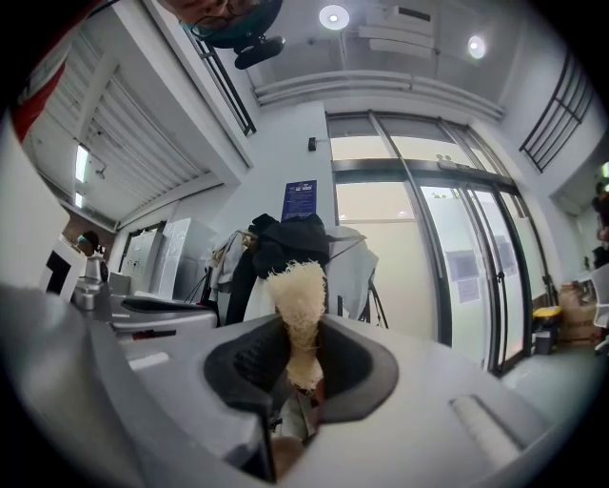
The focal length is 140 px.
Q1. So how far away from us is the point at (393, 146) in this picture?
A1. About 167.5 cm

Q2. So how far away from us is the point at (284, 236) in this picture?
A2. About 63.4 cm

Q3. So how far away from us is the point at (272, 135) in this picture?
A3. About 187.2 cm

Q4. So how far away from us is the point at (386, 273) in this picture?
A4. About 120.2 cm

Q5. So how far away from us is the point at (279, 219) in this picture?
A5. About 122.1 cm

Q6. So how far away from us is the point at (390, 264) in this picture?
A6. About 122.6 cm

